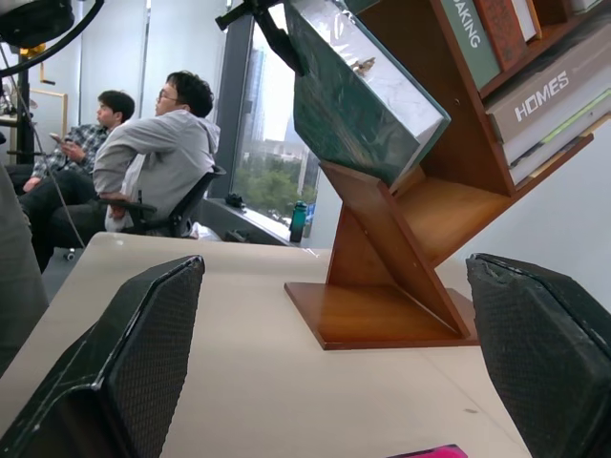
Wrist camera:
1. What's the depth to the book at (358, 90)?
Around 31cm.
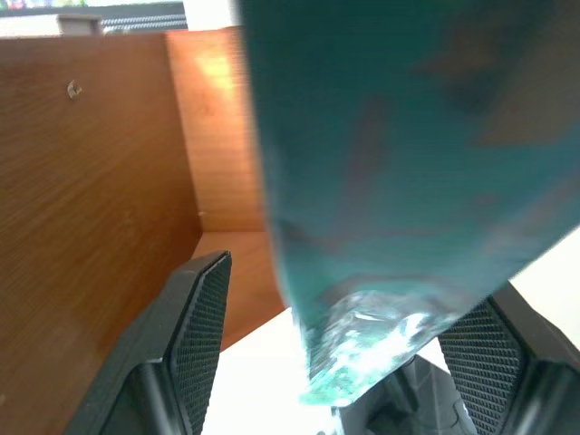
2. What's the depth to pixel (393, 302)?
Around 7cm.
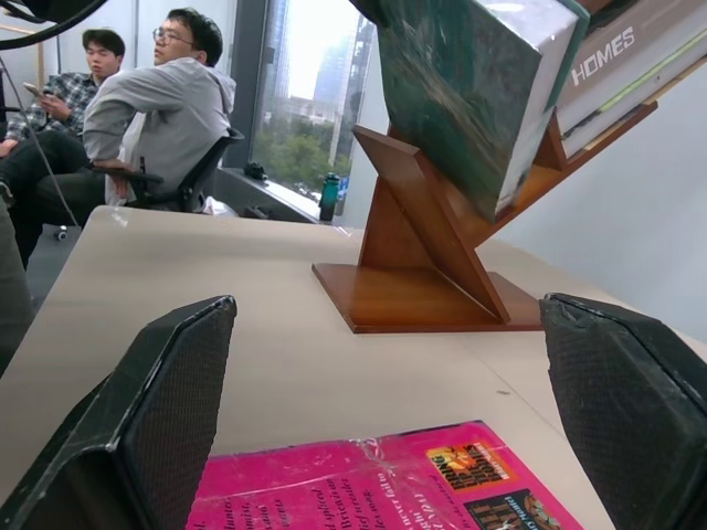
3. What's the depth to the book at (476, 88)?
Around 28cm.
